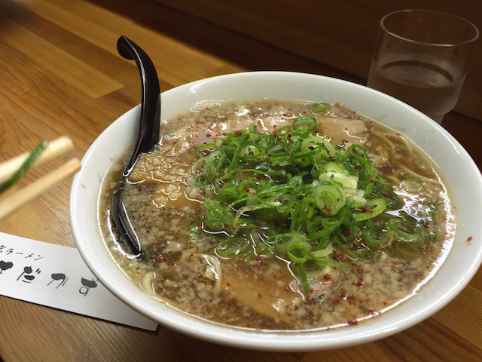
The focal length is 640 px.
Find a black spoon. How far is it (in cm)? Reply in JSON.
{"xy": [142, 136], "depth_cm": 37.9}
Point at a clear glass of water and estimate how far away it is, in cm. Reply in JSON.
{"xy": [422, 58], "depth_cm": 44.0}
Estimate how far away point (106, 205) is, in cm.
34.6
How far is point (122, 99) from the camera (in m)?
0.50
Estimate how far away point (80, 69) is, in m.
0.55
